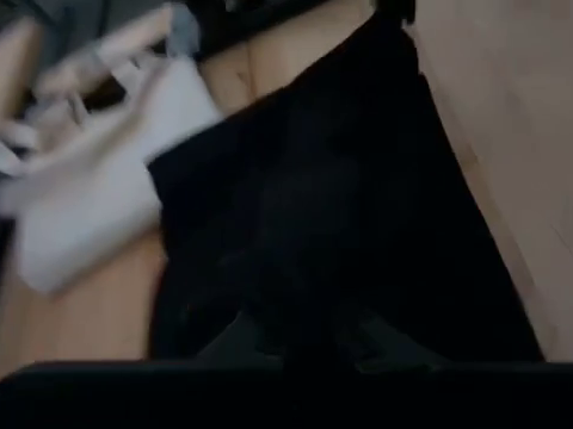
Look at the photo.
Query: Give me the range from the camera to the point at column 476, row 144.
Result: Around 0.324 m.
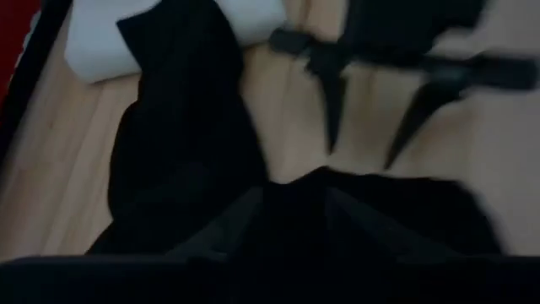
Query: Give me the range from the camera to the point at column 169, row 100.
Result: Around 0.308 m.
